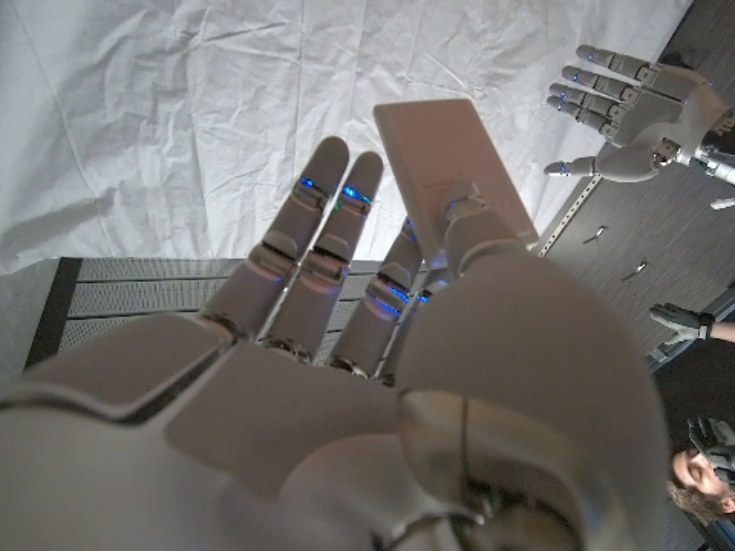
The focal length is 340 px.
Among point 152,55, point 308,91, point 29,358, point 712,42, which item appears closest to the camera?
point 152,55

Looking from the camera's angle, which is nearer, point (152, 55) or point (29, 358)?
point (152, 55)

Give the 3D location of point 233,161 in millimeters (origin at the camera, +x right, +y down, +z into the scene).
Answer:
(-291, -230, 772)

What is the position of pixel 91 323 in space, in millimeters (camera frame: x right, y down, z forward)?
(-1159, 191, 1512)

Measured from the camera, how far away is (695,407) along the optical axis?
1548 millimetres

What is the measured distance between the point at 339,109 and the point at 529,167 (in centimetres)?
63.1

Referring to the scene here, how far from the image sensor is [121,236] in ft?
2.666

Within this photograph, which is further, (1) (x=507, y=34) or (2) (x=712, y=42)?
(2) (x=712, y=42)

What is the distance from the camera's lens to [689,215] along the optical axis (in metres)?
1.592

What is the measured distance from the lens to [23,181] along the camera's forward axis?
0.693 metres

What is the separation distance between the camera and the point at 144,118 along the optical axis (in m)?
0.677

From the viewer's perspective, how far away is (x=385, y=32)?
696 mm

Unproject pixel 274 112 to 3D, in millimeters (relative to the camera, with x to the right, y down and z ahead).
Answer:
(-191, -314, 733)

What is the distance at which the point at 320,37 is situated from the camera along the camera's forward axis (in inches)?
26.40

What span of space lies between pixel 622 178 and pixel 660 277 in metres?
1.815

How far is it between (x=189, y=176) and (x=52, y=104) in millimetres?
221

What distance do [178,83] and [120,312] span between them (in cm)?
128.2

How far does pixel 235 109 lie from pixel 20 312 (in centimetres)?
124.8

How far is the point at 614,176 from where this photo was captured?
1.324 ft

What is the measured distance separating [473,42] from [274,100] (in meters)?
0.455

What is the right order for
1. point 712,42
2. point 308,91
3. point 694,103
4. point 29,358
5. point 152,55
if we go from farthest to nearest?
point 712,42, point 29,358, point 308,91, point 152,55, point 694,103

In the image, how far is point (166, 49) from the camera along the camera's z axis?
620 mm

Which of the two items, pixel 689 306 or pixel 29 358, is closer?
pixel 29 358
